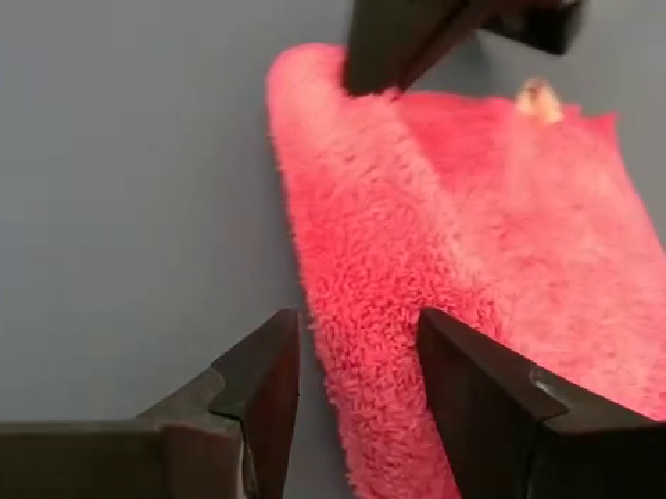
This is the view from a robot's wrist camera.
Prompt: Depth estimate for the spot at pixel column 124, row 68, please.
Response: 14.9 cm

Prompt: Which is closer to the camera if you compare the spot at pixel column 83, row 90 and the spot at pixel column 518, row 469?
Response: the spot at pixel column 518, row 469

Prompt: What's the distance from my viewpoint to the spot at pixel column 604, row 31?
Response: 29.2 cm

